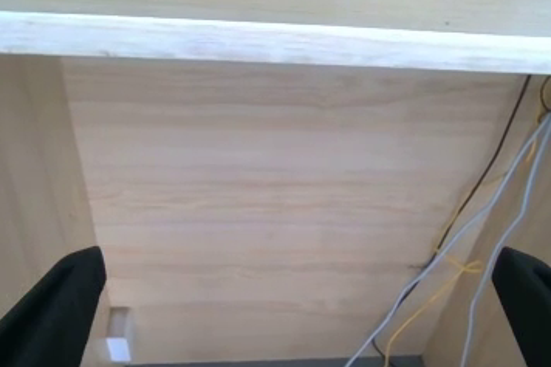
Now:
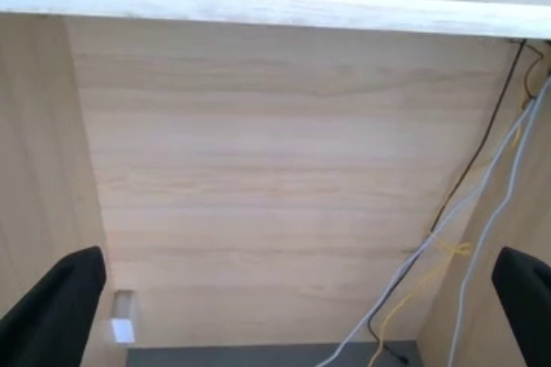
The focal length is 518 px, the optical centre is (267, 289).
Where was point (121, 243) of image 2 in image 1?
[116, 260]
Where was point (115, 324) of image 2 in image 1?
[110, 342]
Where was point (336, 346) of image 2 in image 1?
[342, 363]
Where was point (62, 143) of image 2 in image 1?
[50, 163]
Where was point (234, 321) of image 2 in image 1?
[234, 337]
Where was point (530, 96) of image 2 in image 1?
[546, 109]
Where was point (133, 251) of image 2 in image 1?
[129, 268]
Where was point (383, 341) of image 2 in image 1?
[388, 357]
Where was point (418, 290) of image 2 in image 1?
[425, 305]
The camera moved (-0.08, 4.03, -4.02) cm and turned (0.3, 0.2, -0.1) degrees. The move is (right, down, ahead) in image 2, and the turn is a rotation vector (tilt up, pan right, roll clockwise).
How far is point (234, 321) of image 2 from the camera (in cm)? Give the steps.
Match in image 1: (234, 337)
Lens distortion: small
Without the rotation = (234, 337) rotated by (-0.3, -0.2, 0.1) degrees = (232, 340)
Disparity in y = 340 - 321 = 19 px
Pixels from centre = 340 - 289 = 51 px
Depth = (focal length · move down - pixels from centre · move ahead) / disparity = (518 · 4.03 - 51 · (-4.02)) / 19 = (2087.54 - (-205.02)) / 19 = 2292.56 / 19 = 120.7 cm
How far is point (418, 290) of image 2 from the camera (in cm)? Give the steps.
Match in image 1: (425, 305)
Lens distortion: small
Without the rotation = (425, 305) rotated by (-0.3, -0.2, 0.1) degrees = (423, 308)
Disparity in y = 308 - 290 = 18 px
Pixels from centre = 308 - 289 = 19 px
Depth = (focal length · move down - pixels from centre · move ahead) / disparity = (518 · 4.03 - 19 · (-4.02)) / 18 = (2087.54 - (-76.38)) / 18 = 2163.92 / 18 = 120.2 cm
